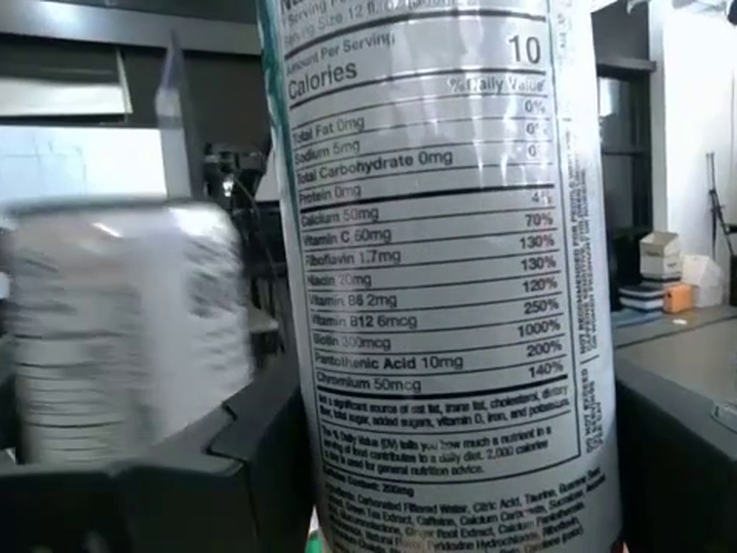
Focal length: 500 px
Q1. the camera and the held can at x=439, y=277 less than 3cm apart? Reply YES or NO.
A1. NO

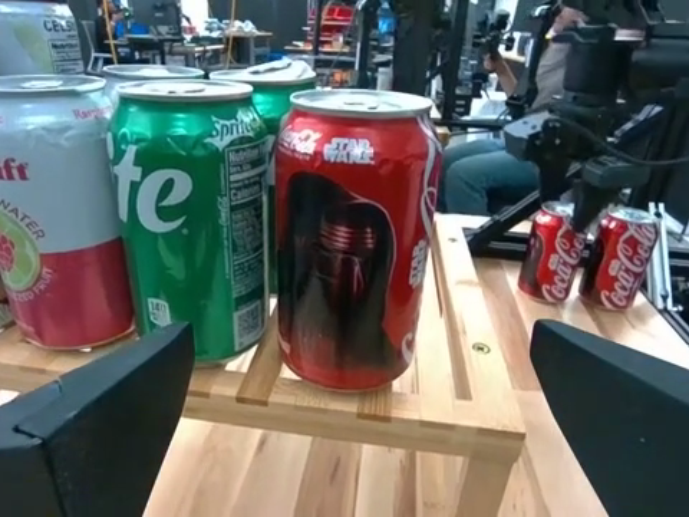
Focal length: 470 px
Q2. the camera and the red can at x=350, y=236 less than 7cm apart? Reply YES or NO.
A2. NO

